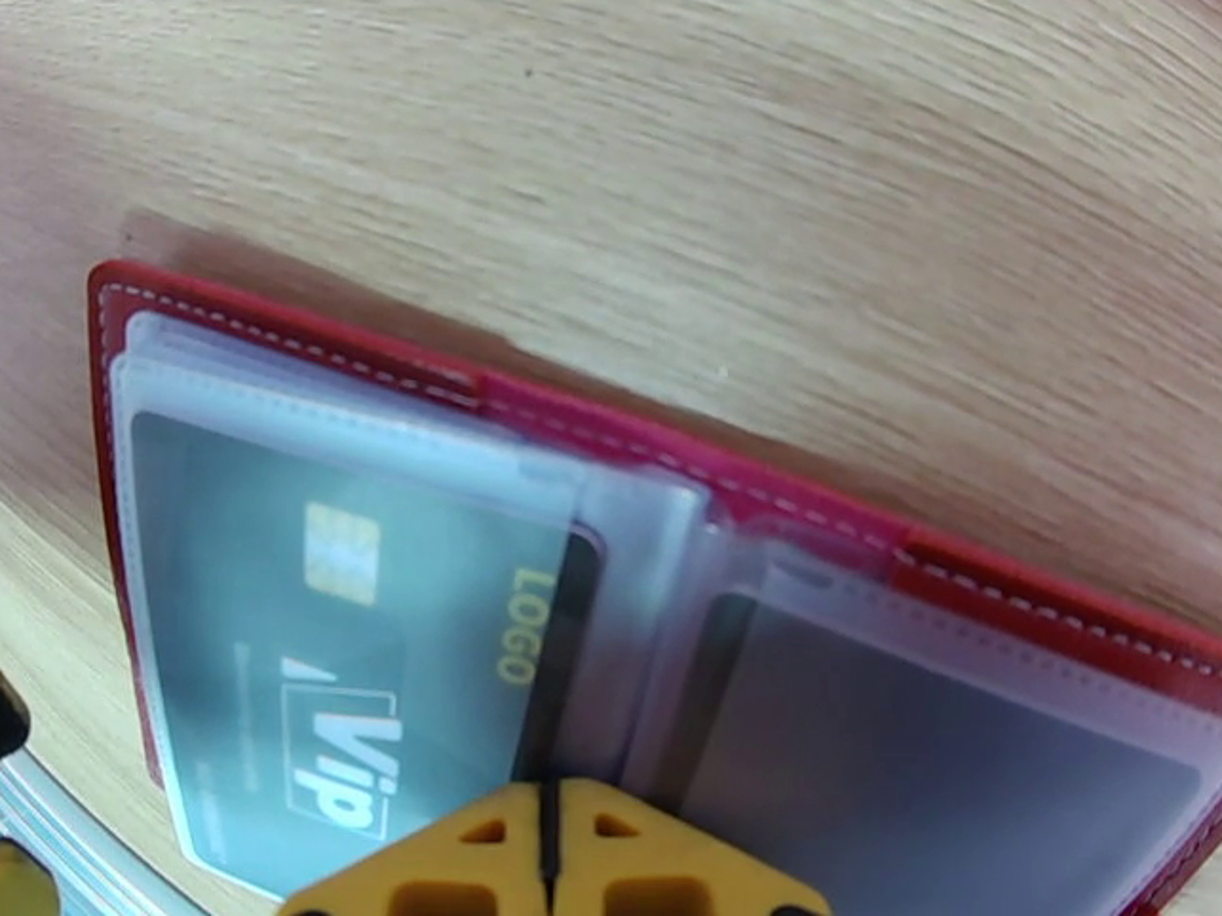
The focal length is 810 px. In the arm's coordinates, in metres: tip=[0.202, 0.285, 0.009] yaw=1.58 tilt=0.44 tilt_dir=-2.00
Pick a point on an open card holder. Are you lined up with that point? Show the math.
Open card holder: pixel (306, 346)
Spot straight below the gripper: (579, 790)
Error right in the image ≈ -0.029 m
Error up in the image ≈ 0.056 m
Image right, in the arm's axes = (cos(yaw), sin(yaw)) = (cos(1.58), sin(1.58)) = (-0.009, 1.000)
Image up, in the arm's axes = (-sin(yaw), cos(yaw)) = (-1.000, -0.009)
Move = error right * image right + error up * image up = -0.029 * (-0.009, 1.000) + 0.056 * (-1.000, -0.009) = (-0.056, -0.030) m
Target = tip + move = (0.202, 0.285) + (-0.056, -0.030) = (0.146, 0.255) m
Distance to move = sqrt((-0.056)^2 + (-0.030)^2) = 0.064 m
Lined up (within 0.02 m)? 0.064 >= 0.02, so no
